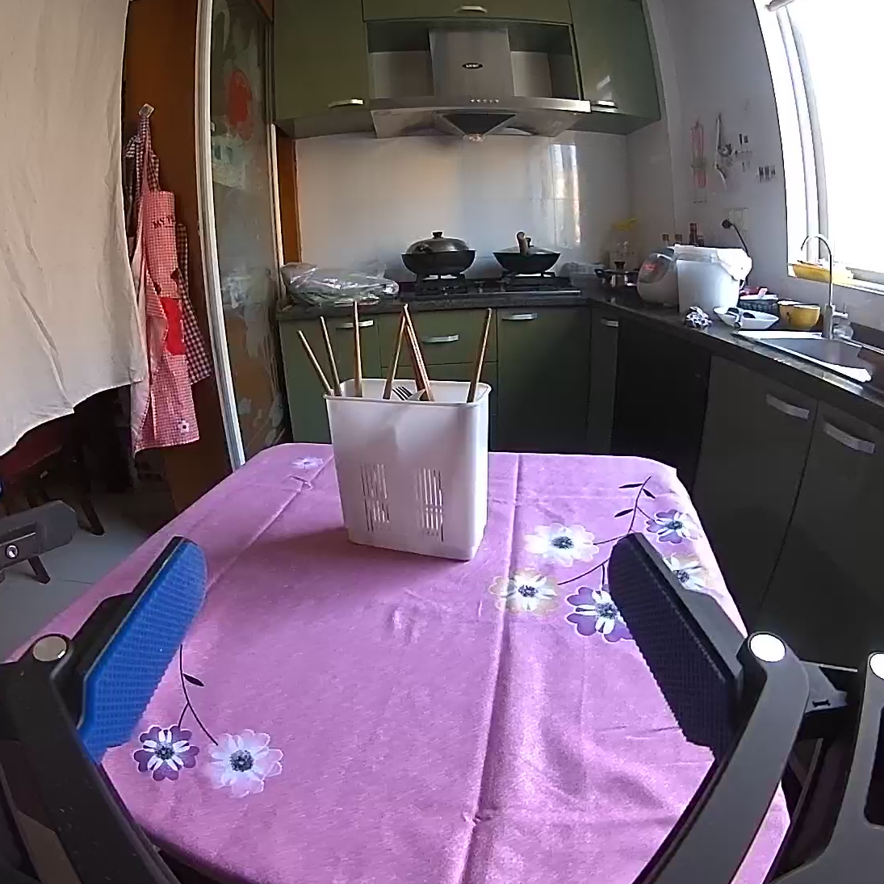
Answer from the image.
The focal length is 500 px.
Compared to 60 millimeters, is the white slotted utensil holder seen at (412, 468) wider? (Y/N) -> Y
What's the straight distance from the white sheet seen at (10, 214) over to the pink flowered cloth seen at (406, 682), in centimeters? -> 120.9 centimeters
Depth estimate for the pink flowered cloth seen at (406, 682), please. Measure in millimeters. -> 317 millimeters
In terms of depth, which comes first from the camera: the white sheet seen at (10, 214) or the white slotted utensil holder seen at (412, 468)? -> the white slotted utensil holder
